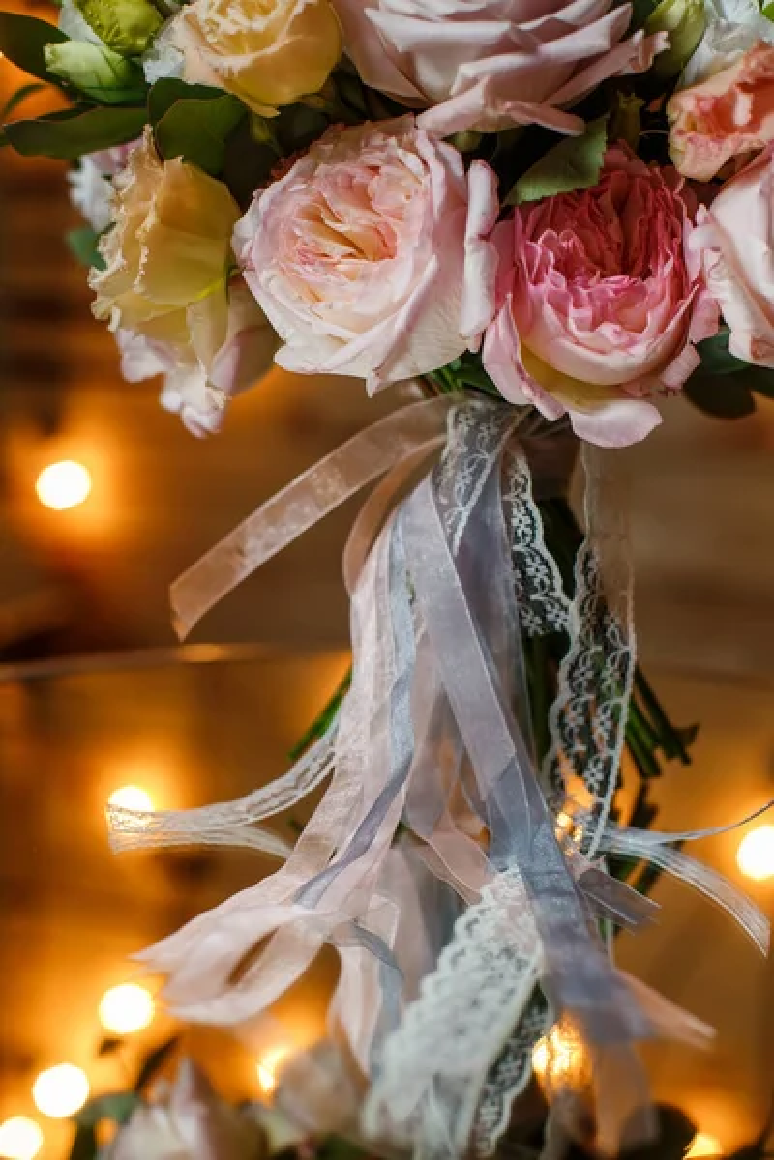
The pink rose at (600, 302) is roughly 7.1 centimeters across.
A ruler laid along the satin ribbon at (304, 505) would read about 14.0 centimeters.
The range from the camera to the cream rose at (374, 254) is 65.7 centimeters.
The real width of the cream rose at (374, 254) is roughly 8.9 centimeters.
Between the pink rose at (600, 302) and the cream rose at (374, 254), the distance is 7.6 centimeters.
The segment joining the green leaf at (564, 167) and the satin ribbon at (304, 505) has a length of 22.2 centimeters.
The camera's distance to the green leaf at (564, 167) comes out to 64.0 centimeters.
